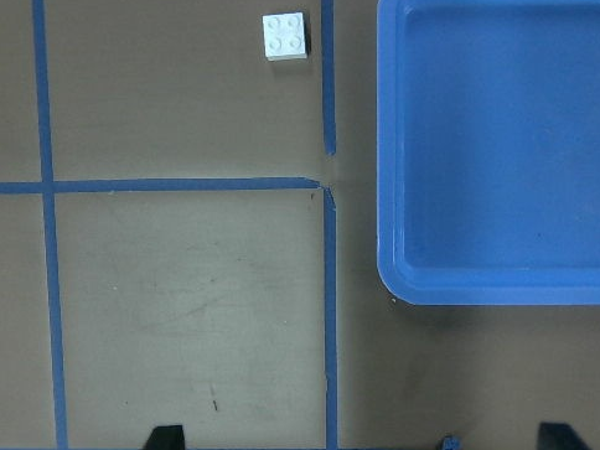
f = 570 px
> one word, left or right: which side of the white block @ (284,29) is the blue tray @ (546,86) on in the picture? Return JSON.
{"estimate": "right"}
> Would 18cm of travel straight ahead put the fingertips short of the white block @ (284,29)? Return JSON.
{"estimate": true}
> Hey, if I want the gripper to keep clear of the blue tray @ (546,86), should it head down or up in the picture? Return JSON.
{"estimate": "down"}
